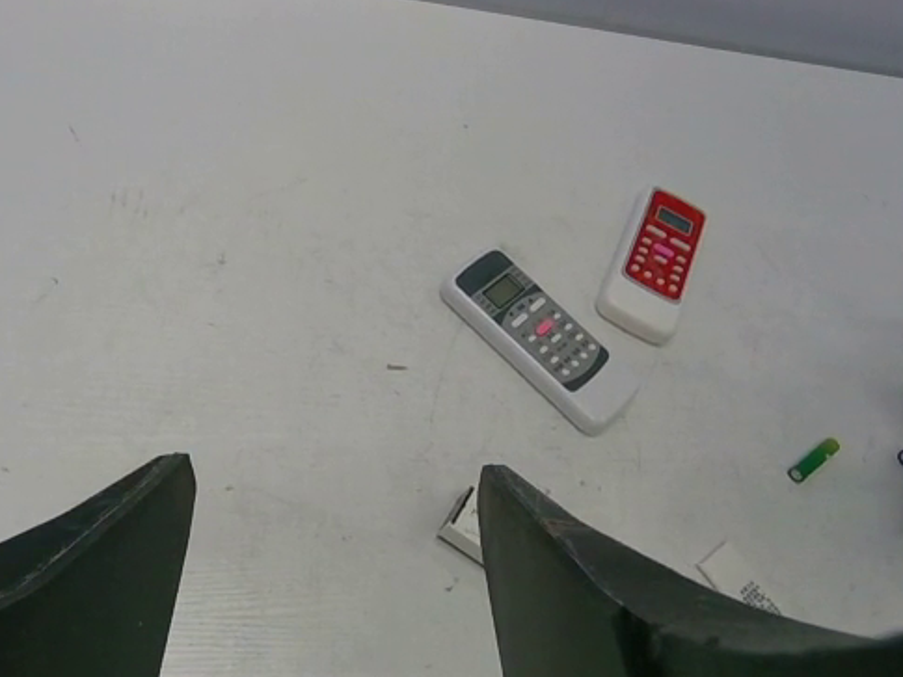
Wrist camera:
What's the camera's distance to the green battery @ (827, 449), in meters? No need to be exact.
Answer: 0.46 meters.
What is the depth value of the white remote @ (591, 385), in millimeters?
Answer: 438 millimeters.
